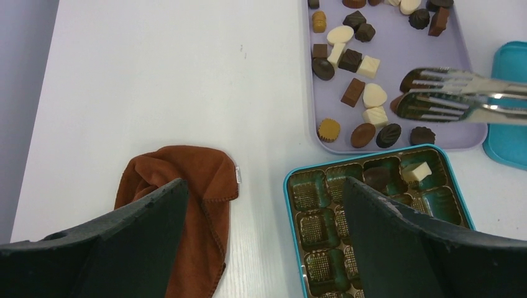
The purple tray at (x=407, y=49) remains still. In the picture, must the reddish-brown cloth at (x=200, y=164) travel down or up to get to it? up
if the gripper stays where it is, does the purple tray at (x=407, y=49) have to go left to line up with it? yep
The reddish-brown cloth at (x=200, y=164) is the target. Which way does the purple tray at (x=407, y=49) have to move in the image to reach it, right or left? left
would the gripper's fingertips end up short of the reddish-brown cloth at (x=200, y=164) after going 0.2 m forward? nope
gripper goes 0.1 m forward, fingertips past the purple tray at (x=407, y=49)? nope
